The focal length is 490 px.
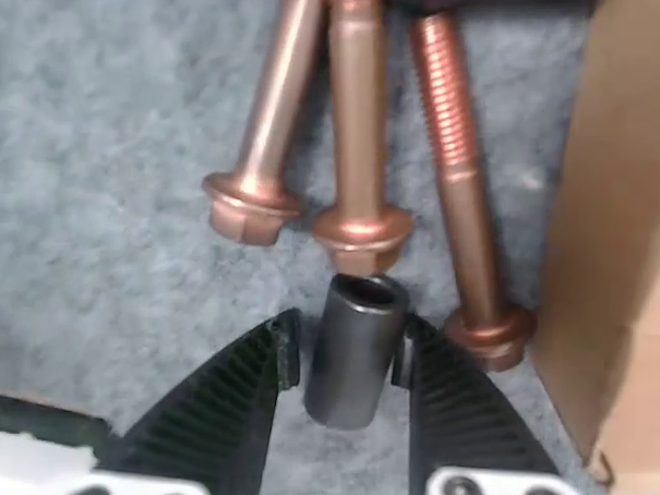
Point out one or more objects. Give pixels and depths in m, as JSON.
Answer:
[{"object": "dark grey sleeve", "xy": [356, 363], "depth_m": 0.127}, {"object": "cardboard box", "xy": [623, 205], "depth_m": 0.085}]

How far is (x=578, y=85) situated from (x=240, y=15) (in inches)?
3.03

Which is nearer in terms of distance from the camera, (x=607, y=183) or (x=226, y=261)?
(x=607, y=183)

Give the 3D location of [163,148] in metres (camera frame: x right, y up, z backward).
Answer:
(-0.040, 0.024, -0.118)

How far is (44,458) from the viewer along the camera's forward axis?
14.5 cm

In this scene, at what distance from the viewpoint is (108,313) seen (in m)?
0.135

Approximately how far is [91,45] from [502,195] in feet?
0.336

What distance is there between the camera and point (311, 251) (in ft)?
0.437

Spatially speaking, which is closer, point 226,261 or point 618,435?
point 618,435

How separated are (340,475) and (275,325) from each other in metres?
0.085

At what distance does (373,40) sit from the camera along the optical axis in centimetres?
9.2

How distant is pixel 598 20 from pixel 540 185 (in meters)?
0.039

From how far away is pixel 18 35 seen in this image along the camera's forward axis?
10.6 cm

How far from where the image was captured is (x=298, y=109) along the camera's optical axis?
0.102 m

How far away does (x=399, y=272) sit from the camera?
0.459 feet

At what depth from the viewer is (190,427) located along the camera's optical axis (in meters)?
0.089

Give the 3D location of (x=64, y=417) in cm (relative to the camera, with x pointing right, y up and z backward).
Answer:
(-8.2, -5.2, -15.3)
